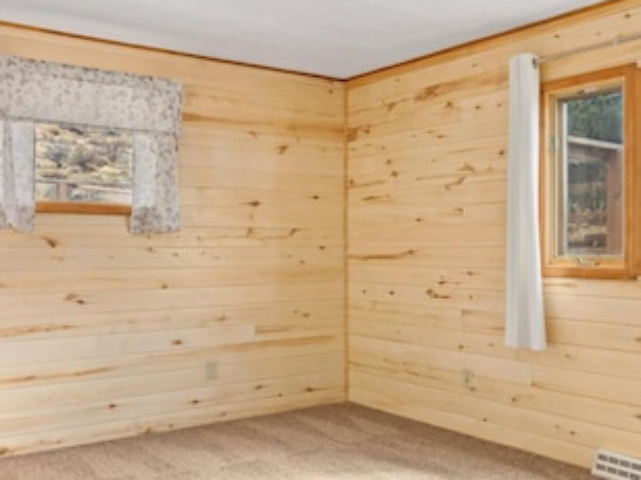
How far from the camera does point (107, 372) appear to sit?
13.0 ft

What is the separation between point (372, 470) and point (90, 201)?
6.62 ft

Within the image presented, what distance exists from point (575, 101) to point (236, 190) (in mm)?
1951

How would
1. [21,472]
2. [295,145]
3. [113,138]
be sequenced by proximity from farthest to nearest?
[295,145]
[113,138]
[21,472]

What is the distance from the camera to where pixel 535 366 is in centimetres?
382

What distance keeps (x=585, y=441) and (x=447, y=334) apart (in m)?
0.97

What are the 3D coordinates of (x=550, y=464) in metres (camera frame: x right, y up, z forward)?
(1.12, -1.10, 3.64)

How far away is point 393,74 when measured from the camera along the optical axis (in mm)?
4690

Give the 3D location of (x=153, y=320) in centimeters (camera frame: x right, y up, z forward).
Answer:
(-96, -46, 414)

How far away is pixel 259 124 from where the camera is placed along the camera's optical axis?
4616 mm

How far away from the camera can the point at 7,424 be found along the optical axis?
361 cm

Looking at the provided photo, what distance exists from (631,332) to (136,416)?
2.59 meters

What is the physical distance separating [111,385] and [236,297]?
94 cm

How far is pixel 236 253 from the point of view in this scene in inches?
177

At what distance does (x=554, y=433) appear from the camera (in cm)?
373

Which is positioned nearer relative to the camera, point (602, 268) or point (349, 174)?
point (602, 268)

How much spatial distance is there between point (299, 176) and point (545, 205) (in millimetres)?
1630

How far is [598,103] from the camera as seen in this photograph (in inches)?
145

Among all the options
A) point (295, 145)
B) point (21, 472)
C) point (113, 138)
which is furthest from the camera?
point (295, 145)

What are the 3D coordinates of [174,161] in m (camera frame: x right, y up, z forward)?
(-0.84, 0.44, 4.15)

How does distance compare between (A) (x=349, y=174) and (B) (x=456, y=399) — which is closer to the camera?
(B) (x=456, y=399)

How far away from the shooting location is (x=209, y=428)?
4.23m

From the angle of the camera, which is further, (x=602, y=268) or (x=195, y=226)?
(x=195, y=226)
